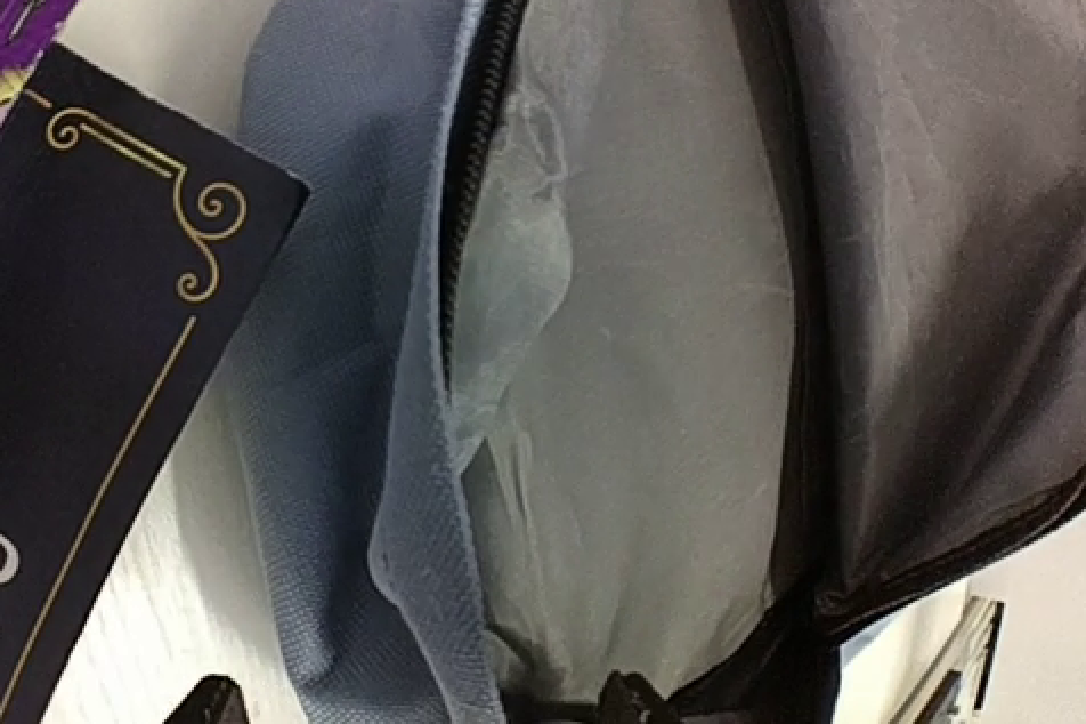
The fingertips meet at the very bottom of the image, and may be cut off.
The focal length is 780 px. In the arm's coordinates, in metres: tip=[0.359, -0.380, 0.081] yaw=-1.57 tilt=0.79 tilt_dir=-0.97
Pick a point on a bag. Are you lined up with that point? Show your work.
Bag: pixel (717, 298)
Spot straight below the gripper: (211, 558)
Error right in the picture ≈ 0.138 m
Error up in the picture ≈ 0.052 m
Picture right, in the arm's axes = (cos(yaw), sin(yaw)) = (cos(-1.57), sin(-1.57)) = (0.001, -1.000)
Picture up, in the arm's axes = (-sin(yaw), cos(yaw)) = (1.000, 0.001)
Move = error right × picture right + error up × picture up = 0.138 × (0.001, -1.000) + 0.052 × (1.000, 0.001) = (0.052, -0.138) m
Goal = tip + move = (0.359, -0.380) + (0.052, -0.138) = (0.411, -0.518) m
Length of the move = √(0.052² + (-0.138)²) = 0.147 m
Lined up (within 0.02 m)? 0.147 ≥ 0.02, so no
